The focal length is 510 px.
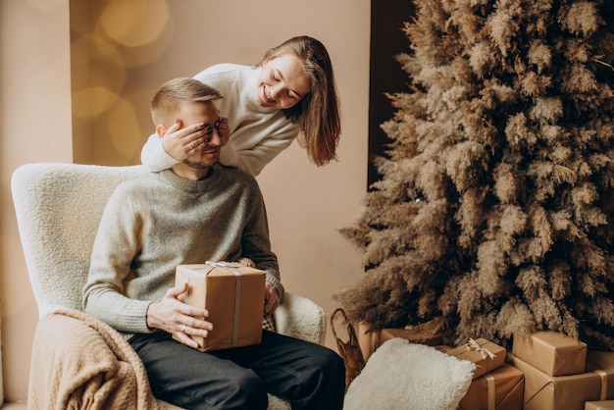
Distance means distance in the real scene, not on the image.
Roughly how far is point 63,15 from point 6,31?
20 cm

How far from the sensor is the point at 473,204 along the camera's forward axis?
1779mm

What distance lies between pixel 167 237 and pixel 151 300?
0.52ft

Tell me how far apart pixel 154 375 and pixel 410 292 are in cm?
116

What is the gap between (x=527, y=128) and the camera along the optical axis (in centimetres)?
172

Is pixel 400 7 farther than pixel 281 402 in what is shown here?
Yes

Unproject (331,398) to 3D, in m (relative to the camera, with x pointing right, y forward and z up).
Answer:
(0.06, 1.20, -0.46)

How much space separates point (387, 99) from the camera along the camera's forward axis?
2316 mm

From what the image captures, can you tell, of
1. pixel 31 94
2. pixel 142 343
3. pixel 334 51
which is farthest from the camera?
pixel 334 51

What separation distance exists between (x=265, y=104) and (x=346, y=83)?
3.08ft

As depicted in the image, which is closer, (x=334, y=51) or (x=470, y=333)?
(x=470, y=333)

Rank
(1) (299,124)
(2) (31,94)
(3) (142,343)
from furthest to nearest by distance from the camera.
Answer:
(2) (31,94) > (1) (299,124) > (3) (142,343)

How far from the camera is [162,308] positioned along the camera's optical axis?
3.67 ft

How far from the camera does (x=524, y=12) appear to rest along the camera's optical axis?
1.68 m

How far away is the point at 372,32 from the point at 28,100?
4.66 ft

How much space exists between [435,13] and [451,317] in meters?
1.12

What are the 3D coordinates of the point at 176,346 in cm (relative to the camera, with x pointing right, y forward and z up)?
(-30, 116, -32)

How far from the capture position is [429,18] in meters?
1.89

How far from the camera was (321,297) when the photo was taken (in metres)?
2.44

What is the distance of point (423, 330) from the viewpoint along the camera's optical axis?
6.35ft

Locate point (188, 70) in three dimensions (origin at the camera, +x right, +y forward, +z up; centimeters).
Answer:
(-51, 222, 59)

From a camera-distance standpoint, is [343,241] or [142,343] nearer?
[142,343]

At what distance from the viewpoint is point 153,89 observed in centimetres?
220
